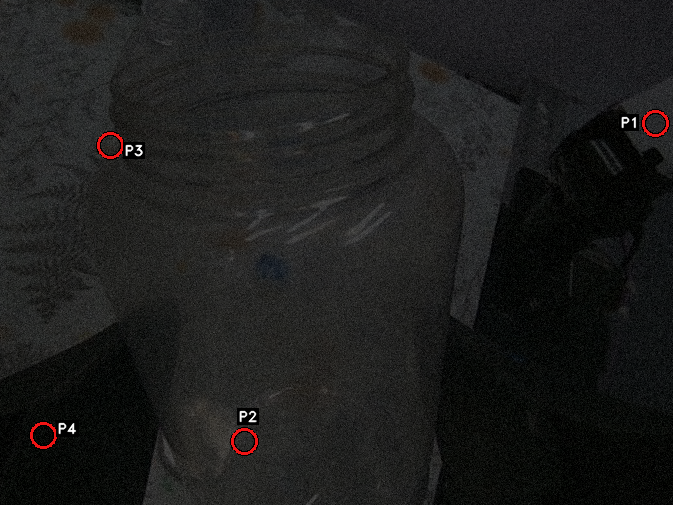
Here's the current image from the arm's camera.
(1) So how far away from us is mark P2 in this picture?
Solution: Maybe 90 mm.
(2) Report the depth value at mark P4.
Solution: It's 72 mm away.
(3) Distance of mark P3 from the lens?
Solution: I'd say 433 mm.
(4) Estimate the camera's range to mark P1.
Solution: Somewhere near 390 mm.
